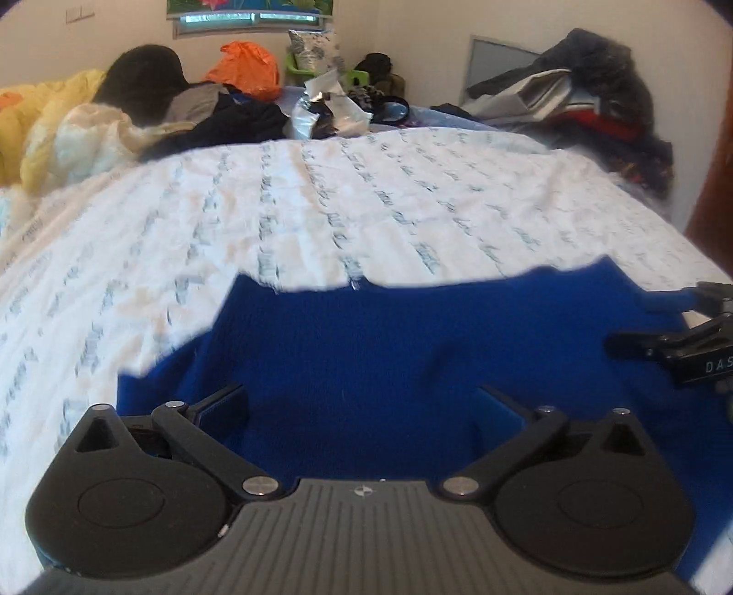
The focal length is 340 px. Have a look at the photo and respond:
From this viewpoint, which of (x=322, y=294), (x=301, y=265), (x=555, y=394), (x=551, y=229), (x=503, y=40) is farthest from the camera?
(x=503, y=40)

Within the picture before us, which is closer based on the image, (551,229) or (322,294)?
(322,294)

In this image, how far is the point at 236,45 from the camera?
1.035m

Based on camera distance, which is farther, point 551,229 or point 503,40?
point 503,40

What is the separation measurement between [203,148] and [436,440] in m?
0.573

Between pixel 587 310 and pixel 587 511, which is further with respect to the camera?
pixel 587 310

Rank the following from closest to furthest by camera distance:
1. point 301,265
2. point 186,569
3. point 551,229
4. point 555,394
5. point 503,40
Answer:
point 186,569 → point 555,394 → point 301,265 → point 551,229 → point 503,40

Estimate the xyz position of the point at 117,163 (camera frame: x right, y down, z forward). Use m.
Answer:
(-0.411, -0.243, 0.432)

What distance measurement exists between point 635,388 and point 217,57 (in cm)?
224.9

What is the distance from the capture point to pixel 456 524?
0.158ft

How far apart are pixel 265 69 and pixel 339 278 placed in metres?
1.278

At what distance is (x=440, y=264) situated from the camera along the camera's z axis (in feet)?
0.879

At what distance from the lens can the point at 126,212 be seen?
313 millimetres

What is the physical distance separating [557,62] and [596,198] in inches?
52.45

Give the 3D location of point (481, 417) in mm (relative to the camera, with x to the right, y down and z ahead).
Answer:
(48, 44, 124)

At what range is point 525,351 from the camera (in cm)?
19.1

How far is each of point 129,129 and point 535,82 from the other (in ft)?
5.085

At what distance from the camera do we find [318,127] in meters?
0.622

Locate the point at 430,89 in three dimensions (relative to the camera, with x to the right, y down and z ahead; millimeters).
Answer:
(519, -1607, 2124)

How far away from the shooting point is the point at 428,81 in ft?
6.896

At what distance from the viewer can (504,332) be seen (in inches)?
8.02

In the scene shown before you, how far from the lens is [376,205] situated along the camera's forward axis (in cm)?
34.2

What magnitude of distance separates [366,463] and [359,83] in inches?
97.68
